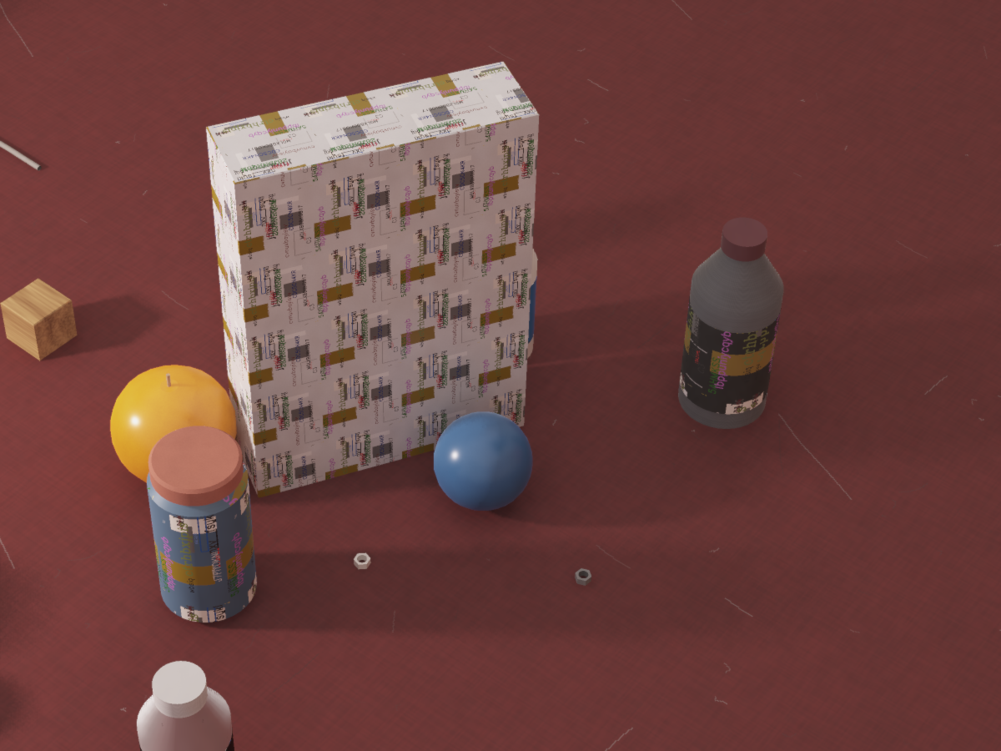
[request] What's the distance from my viewpoint to the bottle @ <731, 330>? [m]
[reply] 1.45
[request] Please estimate how far the block @ <38, 319> lies from the ball @ <483, 461>. [m]
[reply] 0.35
[request] does the camera sit more than 3 metres from the ball @ <483, 461>
[reply] No
[request] I'm checking: the box @ <374, 270> further than 0.98 metres from the camera?
[reply] Yes
[request] Estimate depth: the block @ <38, 319>. [m]
[reply] 1.53
[request] Range to the surface at <436, 341>? [m]
[reply] 1.43
